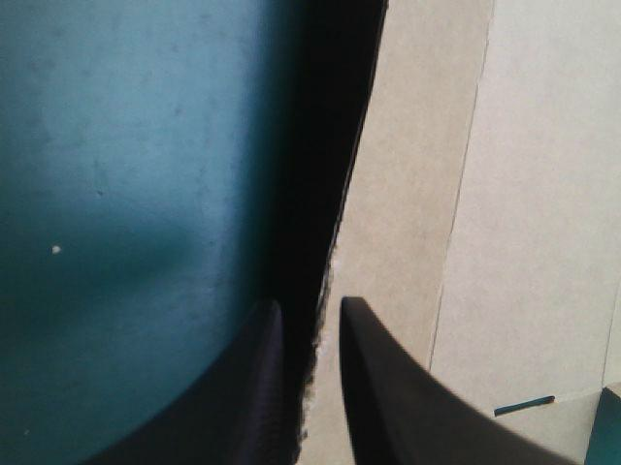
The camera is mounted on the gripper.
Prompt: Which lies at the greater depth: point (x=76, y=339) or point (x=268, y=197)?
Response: Point (x=268, y=197).

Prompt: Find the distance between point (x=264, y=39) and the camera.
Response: 16.6 cm.

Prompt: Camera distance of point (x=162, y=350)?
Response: 16.2 cm.

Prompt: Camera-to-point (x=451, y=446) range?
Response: 6.1 cm.

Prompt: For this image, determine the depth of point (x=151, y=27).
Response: 14.6 cm.

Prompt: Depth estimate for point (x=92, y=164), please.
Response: 14.2 cm.

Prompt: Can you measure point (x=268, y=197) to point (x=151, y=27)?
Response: 6.7 cm.

